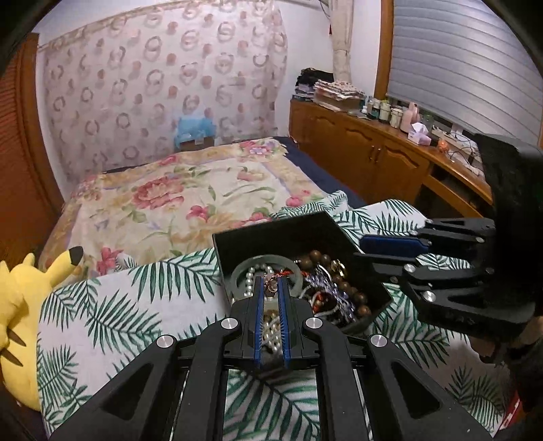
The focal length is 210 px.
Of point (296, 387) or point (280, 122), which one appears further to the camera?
point (280, 122)

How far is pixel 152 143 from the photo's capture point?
60.65 inches

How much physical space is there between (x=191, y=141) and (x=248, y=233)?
66.58 inches

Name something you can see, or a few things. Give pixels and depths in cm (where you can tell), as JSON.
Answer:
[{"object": "wooden cabinet", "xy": [373, 152], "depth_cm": 122.9}, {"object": "small metal charm", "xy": [271, 288]}, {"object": "floral spread", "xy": [186, 196], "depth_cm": 84.1}, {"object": "pale green bangle", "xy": [237, 271]}, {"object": "open black box", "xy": [271, 228], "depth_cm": 21.5}, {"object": "palm-leaf cloth", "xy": [135, 305], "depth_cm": 18.8}]

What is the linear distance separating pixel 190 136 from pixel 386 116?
65.00 inches

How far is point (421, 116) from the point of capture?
102.4cm

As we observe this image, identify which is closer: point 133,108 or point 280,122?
point 133,108

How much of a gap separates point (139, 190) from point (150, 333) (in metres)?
0.943

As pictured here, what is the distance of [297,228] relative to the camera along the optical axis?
0.744 ft

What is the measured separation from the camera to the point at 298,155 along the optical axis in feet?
3.946

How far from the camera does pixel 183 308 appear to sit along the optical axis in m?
0.195

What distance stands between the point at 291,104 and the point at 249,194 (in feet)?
5.130

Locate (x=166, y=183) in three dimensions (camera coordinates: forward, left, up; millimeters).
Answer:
(926, 521, 239)

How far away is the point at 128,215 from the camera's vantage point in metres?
0.728

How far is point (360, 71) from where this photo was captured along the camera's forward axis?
4.566 feet

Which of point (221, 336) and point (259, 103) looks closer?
point (221, 336)

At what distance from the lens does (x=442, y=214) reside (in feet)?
3.395

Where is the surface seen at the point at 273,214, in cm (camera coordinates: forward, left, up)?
(75.1, -0.8, 5.9)
